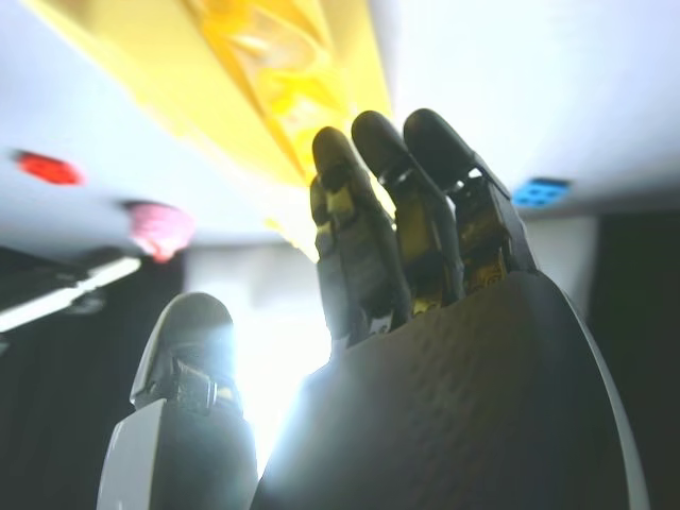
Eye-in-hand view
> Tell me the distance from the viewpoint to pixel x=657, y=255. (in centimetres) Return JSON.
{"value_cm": 40.6}
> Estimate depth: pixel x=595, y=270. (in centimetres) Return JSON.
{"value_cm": 41.3}
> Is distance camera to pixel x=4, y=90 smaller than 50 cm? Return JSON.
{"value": true}
